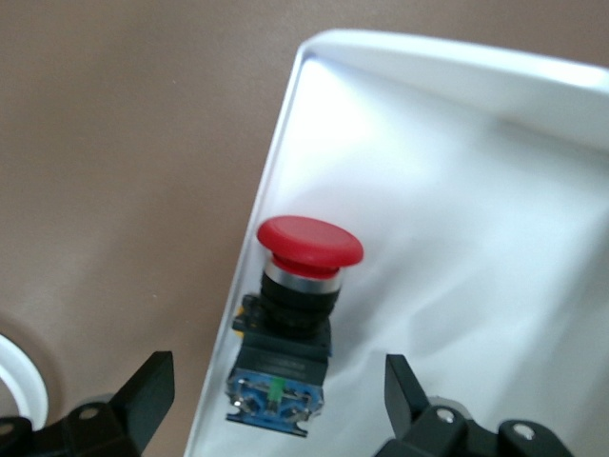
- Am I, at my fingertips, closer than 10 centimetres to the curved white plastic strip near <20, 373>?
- No
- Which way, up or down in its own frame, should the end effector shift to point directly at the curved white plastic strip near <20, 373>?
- Down
